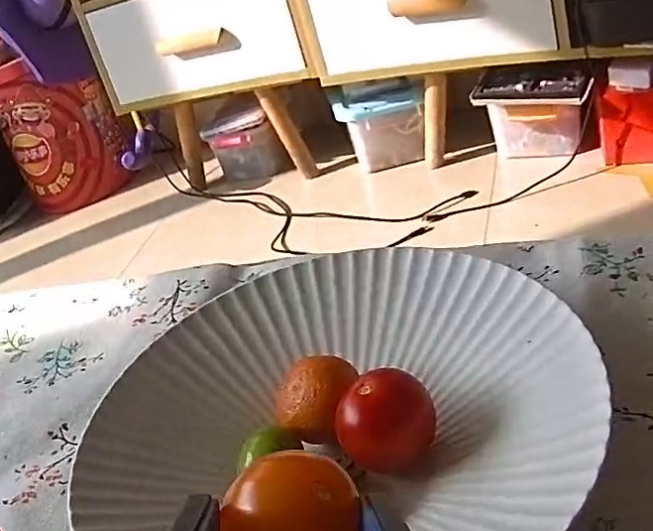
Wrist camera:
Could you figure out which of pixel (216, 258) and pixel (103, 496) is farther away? Pixel (216, 258).
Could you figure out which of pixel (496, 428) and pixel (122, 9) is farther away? Pixel (122, 9).
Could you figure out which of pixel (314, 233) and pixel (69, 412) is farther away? Pixel (314, 233).
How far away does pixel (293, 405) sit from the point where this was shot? 29.4 cm.
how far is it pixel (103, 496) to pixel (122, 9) 105.6 cm.
